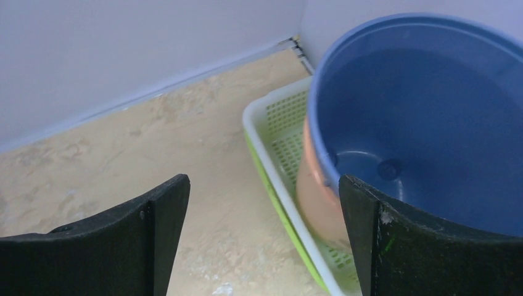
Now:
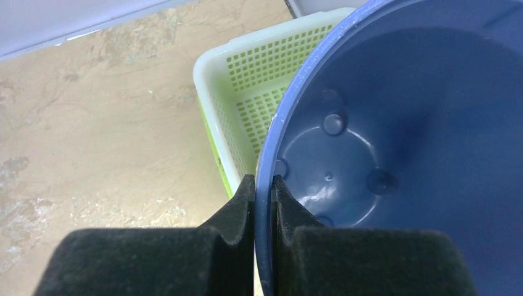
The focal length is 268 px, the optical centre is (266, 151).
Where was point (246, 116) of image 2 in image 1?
[281, 154]
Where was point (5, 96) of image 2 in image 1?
[82, 151]
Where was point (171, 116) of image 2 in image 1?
[218, 158]
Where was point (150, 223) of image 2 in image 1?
[204, 252]
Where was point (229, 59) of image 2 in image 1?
[268, 107]
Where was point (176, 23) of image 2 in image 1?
[218, 86]
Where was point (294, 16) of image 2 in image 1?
[311, 74]
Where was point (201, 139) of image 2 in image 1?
[245, 176]
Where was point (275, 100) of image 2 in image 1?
[305, 139]
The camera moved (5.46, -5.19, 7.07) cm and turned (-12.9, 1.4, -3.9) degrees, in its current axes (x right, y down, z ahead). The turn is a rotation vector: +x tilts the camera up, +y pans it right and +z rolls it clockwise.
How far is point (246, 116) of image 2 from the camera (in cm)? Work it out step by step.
Match in image 1: (281, 154)
Lens distortion: small
Corrected for the turn = (281, 154) rotated by (12.9, -1.4, 3.9) degrees = (277, 94)
Shift in x = 277 - 246 = 31 px
Pixels from centre = 277 - 266 = 11 px
Depth = (focal length · move right - pixels from centre · move ahead) / shift = (268 · 5.46 - 11 · 7.07) / 31 = (1463.28 - 77.77) / 31 = 1385.51 / 31 = 44.7 cm
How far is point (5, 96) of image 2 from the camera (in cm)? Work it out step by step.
Match in image 1: (82, 151)
Lens distortion: small
Corrected for the turn = (82, 151) rotated by (12.9, -1.4, 3.9) degrees = (69, 76)
Shift in x = 69 - 5 = 64 px
Pixels from centre = 69 - 266 = -197 px
Depth = (focal length · move right - pixels from centre · move ahead) / shift = (268 · 5.46 - (-197) · 7.07) / 64 = (1463.28 - (-1392.79)) / 64 = 2856.07 / 64 = 44.6 cm
